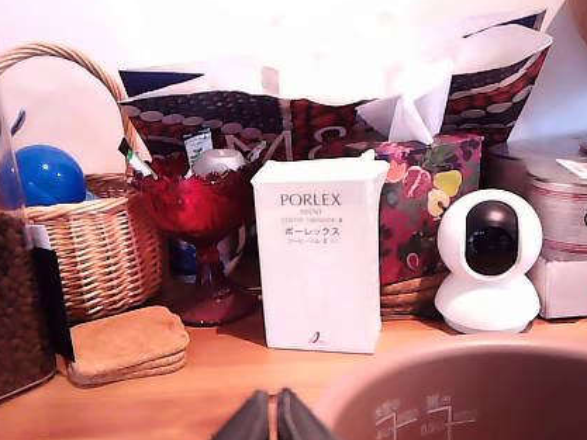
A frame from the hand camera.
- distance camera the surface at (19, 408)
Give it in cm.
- about 40.8 centimeters
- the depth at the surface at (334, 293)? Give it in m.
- about 0.434 meters
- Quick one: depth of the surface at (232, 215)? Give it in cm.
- about 50.9 centimeters
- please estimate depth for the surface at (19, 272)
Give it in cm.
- about 41.2 centimeters
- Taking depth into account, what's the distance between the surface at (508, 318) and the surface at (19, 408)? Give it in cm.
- about 34.2 centimeters
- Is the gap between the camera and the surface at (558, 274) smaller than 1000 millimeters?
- yes
